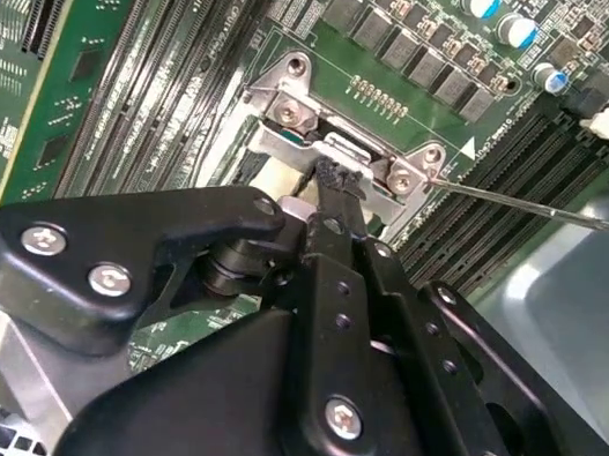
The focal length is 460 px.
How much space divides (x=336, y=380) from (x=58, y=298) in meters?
0.041

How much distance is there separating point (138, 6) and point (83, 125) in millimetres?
42

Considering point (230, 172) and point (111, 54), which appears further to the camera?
point (230, 172)

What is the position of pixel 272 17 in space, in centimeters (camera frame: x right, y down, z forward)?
(-0.9, -6.1, 13.3)

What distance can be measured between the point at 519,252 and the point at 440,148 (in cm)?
6.0

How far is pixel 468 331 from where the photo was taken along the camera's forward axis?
0.108 metres

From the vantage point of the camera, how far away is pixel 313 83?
0.471 feet

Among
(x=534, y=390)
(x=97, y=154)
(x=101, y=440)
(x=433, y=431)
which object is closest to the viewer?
(x=101, y=440)

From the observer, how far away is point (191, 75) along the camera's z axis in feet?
0.460

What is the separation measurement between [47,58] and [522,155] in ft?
0.481

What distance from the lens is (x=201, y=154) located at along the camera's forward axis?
15.5cm

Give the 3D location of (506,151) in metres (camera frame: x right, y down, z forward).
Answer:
(0.069, -0.026, 0.157)

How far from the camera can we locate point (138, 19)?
0.130 m

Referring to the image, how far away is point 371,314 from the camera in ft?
0.352

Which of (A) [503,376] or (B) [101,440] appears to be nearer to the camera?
(B) [101,440]

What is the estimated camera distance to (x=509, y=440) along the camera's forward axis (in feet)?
0.313

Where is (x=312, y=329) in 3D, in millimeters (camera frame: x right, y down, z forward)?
(1, 17, 77)

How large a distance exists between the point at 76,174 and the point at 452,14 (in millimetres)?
132

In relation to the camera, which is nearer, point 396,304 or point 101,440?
point 101,440

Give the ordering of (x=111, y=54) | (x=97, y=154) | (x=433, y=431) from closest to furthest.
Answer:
(x=433, y=431) → (x=111, y=54) → (x=97, y=154)

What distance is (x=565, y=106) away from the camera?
13.6 centimetres

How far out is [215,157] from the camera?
15.6 centimetres

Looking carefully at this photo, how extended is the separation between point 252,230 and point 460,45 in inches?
3.45
